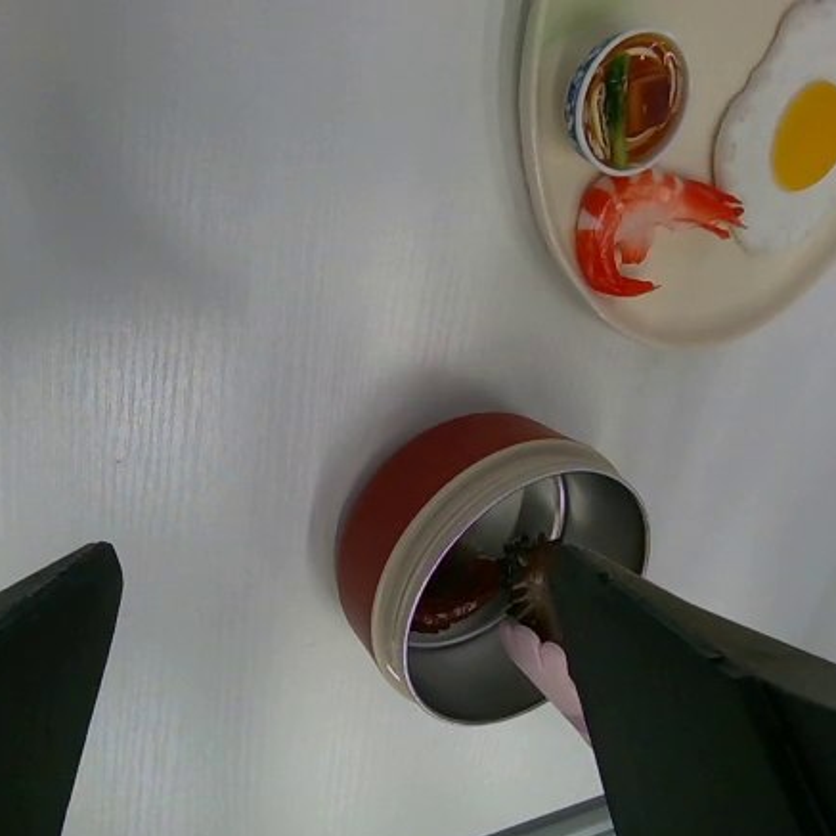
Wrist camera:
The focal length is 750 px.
Prompt: Which is the shorter reach from the fingertips, the lunch box at (395, 538) or the plate at (701, 308)?
Response: lunch box

